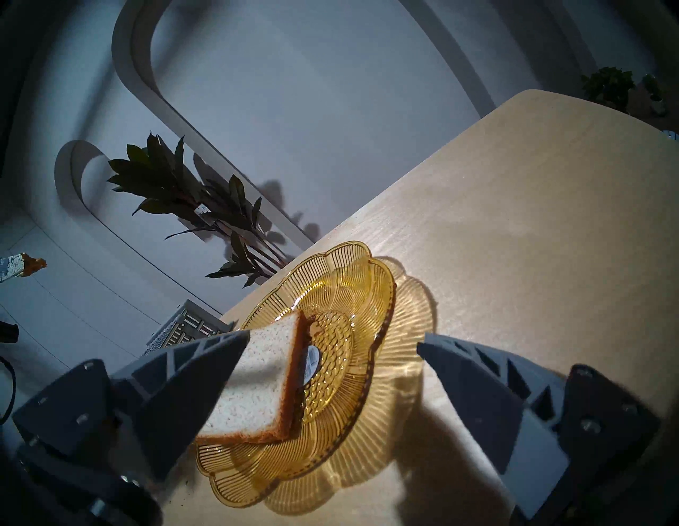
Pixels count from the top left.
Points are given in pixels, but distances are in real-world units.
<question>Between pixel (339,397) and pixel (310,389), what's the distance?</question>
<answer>Pixel (339,397) and pixel (310,389) are 3.2 cm apart.</answer>
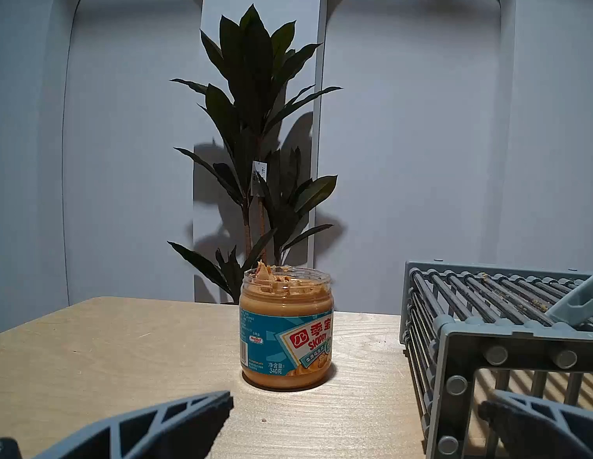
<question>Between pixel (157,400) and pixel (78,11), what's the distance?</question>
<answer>Pixel (157,400) and pixel (78,11) are 231.9 cm apart.</answer>
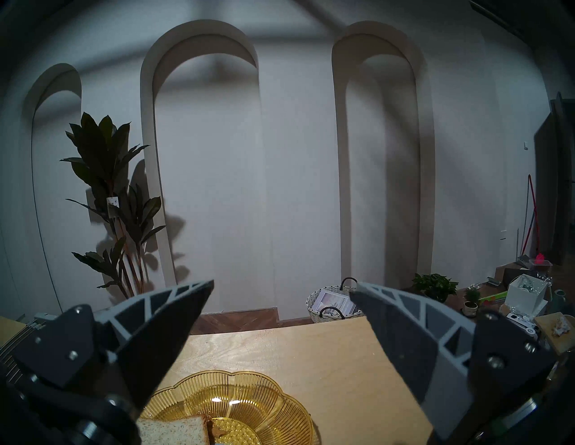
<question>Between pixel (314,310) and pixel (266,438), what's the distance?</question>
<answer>Pixel (314,310) and pixel (266,438) are 107.1 cm apart.</answer>
